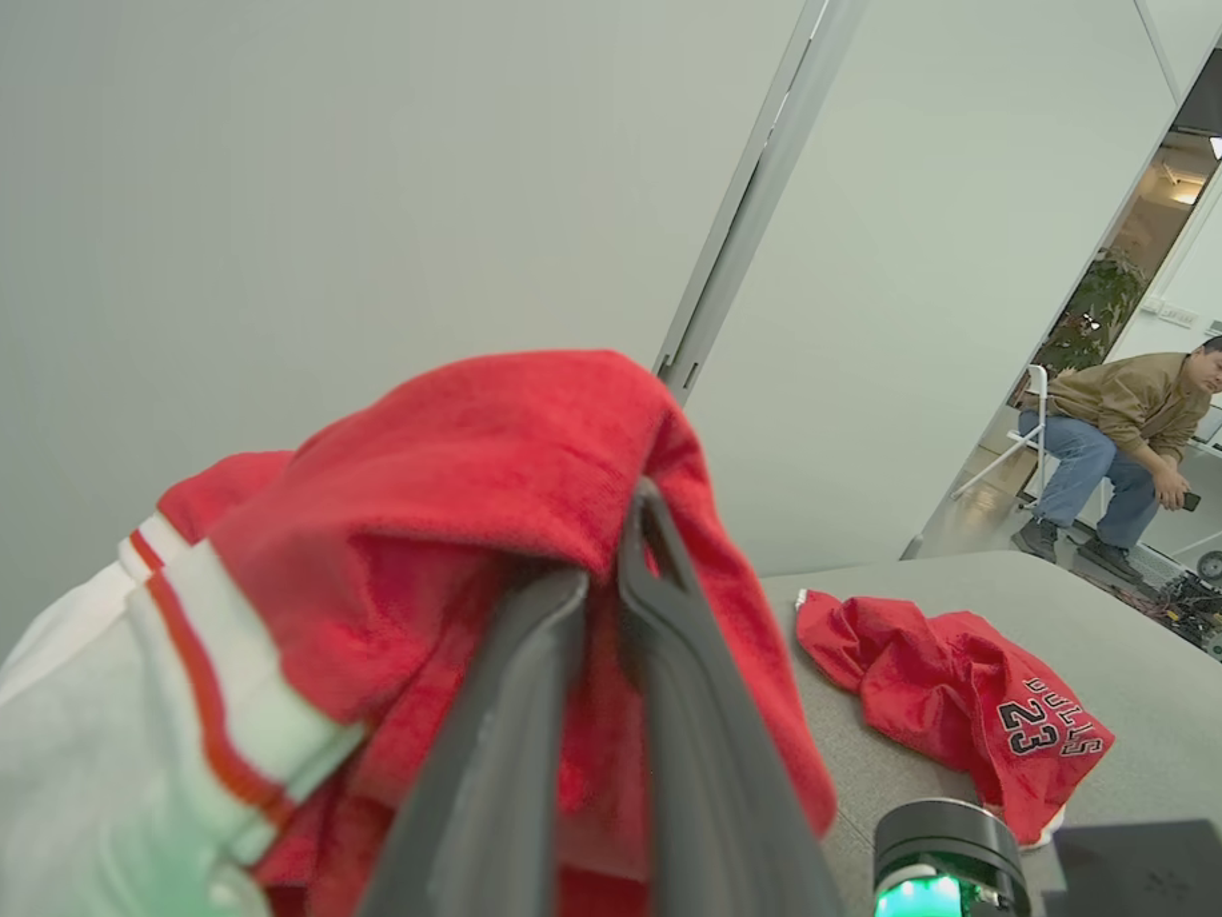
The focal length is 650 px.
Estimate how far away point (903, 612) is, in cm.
49.8
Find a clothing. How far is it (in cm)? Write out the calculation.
Position in the image: (1129, 395)
Edge pixels: (1122, 451), (1134, 357)
Apparent size = sqrt((1134 - 1122)^2 + (451 - 357)^2) = 95 px
Physical size ≈ 40.5 cm
Distance from the camera = focal length * physical size / apparent size = 650 * 40.5 / 95 = 277.1 cm
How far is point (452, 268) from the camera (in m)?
0.57
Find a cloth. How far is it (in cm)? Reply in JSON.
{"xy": [957, 692], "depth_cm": 46.3}
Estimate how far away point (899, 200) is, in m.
0.86
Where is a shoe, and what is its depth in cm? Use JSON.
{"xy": [1039, 535], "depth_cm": 292.2}
